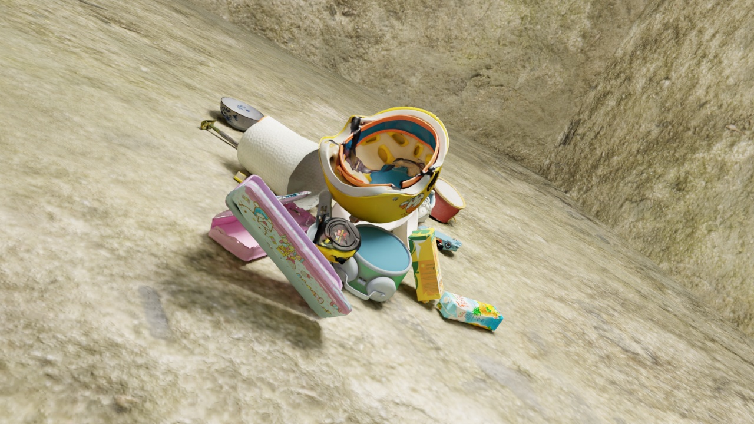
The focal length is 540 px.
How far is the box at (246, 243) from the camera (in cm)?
86.9
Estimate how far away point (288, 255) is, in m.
0.691
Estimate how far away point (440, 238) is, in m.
1.251
